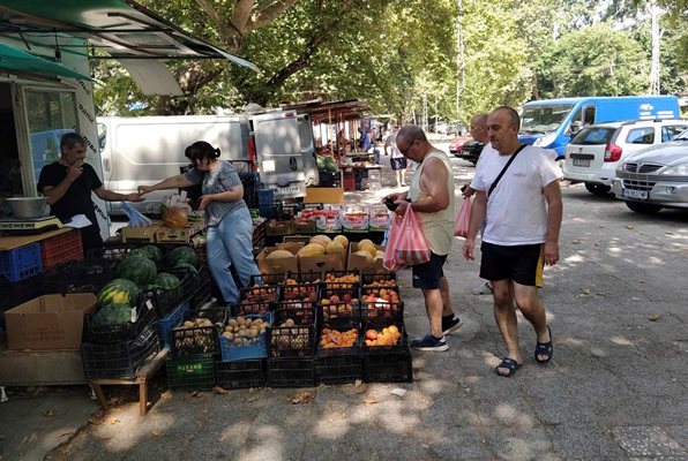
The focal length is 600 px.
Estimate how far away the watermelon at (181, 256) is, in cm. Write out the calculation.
Edge pixels: (162, 258), (198, 256)
Physical size ≈ 35.4 cm
Size in pixels = √((198 − 162)² + (258 − 256)²) = 36 px
Depth = focal length × physical size / size in pixels = 600 × 35.4 / 36 = 590.0 cm
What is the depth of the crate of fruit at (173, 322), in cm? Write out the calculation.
Edge pixels: (187, 301), (162, 346)
Physical size ≈ 40.0 cm
Size in pixels = √((187 − 162)² + (346 − 301)²) = 51 px
Depth = focal length × physical size / size in pixels = 600 × 40.0 / 51 = 470.6 cm
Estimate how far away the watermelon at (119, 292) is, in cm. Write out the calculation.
Edge pixels: (98, 293), (140, 292)
Physical size ≈ 31.1 cm
Size in pixels = √((140 − 98)² + (293 − 292)²) = 42 px
Depth = focal length × physical size / size in pixels = 600 × 31.1 / 42 = 444.3 cm
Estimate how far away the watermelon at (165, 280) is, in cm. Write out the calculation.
Edge pixels: (154, 281), (180, 281)
Physical size ≈ 22.6 cm
Size in pixels = 180 − 154 = 26 px
Depth = focal length × physical size / size in pixels = 600 × 22.6 / 26 = 521.5 cm
